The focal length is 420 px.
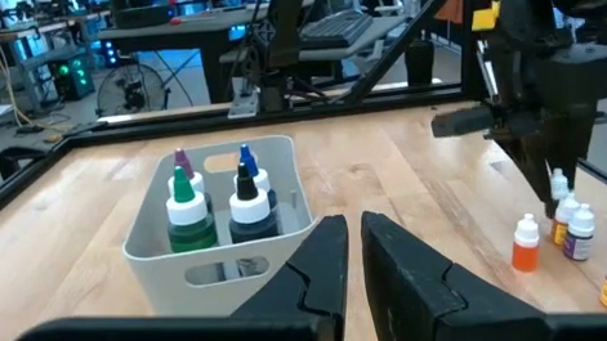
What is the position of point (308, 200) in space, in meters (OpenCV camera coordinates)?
(0.006, 0.034, 0.489)

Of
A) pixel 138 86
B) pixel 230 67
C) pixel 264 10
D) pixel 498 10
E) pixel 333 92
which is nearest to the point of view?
pixel 498 10

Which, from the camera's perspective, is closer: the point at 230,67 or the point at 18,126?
the point at 230,67

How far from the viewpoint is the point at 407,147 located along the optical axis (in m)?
0.591

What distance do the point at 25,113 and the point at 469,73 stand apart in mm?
4591

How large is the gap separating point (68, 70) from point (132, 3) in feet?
12.142

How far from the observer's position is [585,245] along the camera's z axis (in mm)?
338

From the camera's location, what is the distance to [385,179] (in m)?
0.514

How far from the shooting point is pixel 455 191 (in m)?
0.469

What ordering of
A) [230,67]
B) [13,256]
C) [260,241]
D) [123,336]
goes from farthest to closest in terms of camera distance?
[230,67]
[13,256]
[260,241]
[123,336]

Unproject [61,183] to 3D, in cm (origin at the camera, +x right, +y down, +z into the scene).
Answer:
(-35.5, 1.8, 61.4)

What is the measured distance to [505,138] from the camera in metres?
0.353

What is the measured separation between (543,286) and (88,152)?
27.49 inches

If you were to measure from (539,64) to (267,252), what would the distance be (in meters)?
0.256

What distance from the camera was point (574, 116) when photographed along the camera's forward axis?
329mm

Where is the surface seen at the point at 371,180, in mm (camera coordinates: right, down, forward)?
(84, 12, 514)

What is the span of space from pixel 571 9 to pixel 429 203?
223mm

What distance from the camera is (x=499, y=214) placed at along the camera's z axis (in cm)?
41.7

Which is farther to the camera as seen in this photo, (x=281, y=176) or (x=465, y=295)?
(x=281, y=176)

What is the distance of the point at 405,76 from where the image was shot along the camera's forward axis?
86.5 cm

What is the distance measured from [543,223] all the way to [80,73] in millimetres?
4884

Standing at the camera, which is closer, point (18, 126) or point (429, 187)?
point (429, 187)

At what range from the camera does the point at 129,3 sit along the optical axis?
46.87 inches
